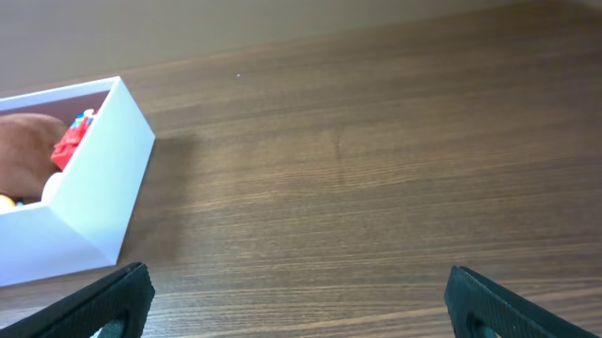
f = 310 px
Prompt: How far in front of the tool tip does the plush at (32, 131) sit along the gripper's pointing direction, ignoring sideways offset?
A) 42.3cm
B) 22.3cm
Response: B) 22.3cm

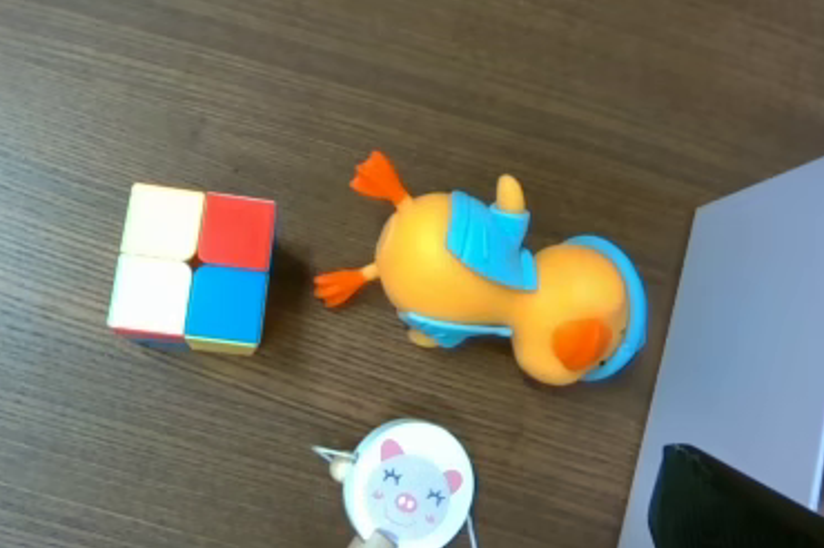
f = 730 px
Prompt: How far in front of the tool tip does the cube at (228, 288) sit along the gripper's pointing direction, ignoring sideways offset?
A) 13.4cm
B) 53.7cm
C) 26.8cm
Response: A) 13.4cm

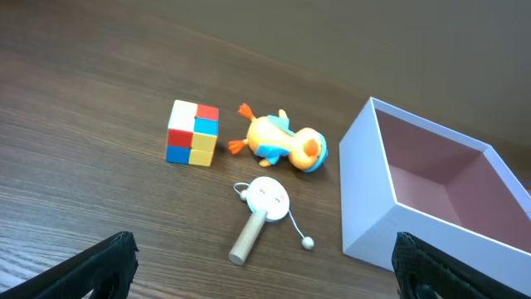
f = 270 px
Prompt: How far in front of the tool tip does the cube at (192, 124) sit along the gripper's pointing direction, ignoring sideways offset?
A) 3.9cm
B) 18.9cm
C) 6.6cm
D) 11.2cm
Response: B) 18.9cm

